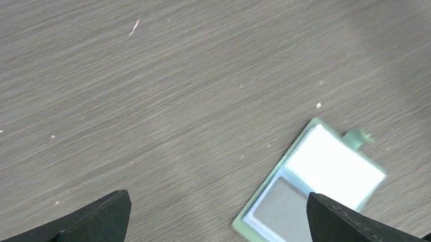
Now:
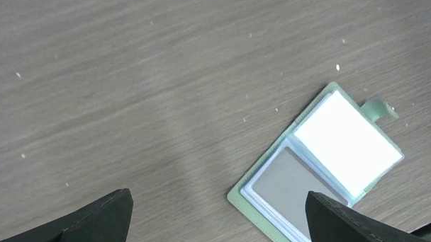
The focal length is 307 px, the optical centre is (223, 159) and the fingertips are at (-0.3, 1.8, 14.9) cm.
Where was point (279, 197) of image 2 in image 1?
[279, 221]
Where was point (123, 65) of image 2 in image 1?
[136, 121]
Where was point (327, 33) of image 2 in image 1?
[306, 78]
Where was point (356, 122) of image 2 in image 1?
[339, 150]
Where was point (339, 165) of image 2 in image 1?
[329, 189]
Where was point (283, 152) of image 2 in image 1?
[277, 182]
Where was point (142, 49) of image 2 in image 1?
[151, 107]
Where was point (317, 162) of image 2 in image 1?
[308, 188]
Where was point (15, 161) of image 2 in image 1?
[50, 208]
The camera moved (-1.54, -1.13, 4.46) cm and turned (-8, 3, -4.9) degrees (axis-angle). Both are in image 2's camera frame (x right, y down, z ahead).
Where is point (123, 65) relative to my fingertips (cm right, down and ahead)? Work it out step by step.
Same point in image 1: (136, 121)
Lens distortion: small
Corrected for the turn = (136, 121) rotated by (8, -3, 4.9) degrees = (121, 67)
Shift in x = 121 - 123 = -2 px, too small to triangulate
Depth ≈ 28.6 cm
Right of the camera = (x - centre x) · depth / focal length = (123 - 223) · 28.6 / 307 = -9.3 cm
Down from the camera = (y - centre y) · depth / focal length = (65 - 159) · 28.6 / 307 = -8.8 cm
Offset = (right, down, depth) - fingertips = (-9.3, -8.8, 28.6) - (-0.3, 1.8, 14.9) = (-9.0, -10.6, 13.7) cm
Between the fingers? no
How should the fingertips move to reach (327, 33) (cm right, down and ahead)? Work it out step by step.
Same point in image 1: (306, 78)
Lens distortion: small
Corrected for the turn = (306, 78) rotated by (8, -3, 4.9) degrees = (301, 39)
Shift in x = 301 - 327 = -26 px
Pixels from centre = 301 - 223 = 78 px
Depth = (focal length · move right - pixels from centre · move ahead) / shift = (307 · (-1.54) - 78 · 4.46) / (-26) = (-472.78 - 347.88) / (-26) = -820.66 / (-26) = 31.6 cm
Right of the camera ≈ 10.8 cm
Down from the camera ≈ -13.1 cm
Offset = (right, down, depth) - fingertips = (10.8, -13.1, 31.6) - (-0.3, 1.8, 14.9) = (11.1, -14.9, 16.7) cm
Between the fingers? no
